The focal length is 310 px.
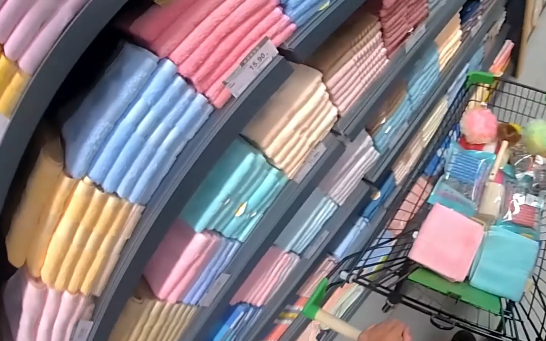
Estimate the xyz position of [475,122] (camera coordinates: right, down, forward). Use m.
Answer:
(0.652, -0.170, 0.863)

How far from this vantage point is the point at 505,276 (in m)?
0.654

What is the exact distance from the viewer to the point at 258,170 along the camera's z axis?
0.613 metres

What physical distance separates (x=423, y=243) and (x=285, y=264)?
1.339ft

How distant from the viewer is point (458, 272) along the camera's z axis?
724mm

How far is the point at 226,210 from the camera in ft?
1.999

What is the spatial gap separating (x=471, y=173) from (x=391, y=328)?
24.38 inches

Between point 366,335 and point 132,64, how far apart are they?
580 mm

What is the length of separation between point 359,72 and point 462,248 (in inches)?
21.89

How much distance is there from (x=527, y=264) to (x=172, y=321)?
951mm

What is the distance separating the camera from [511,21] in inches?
45.21

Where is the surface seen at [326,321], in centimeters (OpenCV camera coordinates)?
(9.5, 30.2, 57.0)

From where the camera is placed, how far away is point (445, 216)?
782 mm

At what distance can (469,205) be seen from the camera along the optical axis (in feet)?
2.684

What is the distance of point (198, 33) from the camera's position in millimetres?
412

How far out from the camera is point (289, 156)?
668 mm

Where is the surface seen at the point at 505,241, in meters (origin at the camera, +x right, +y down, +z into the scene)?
(0.626, 0.195, 0.664)
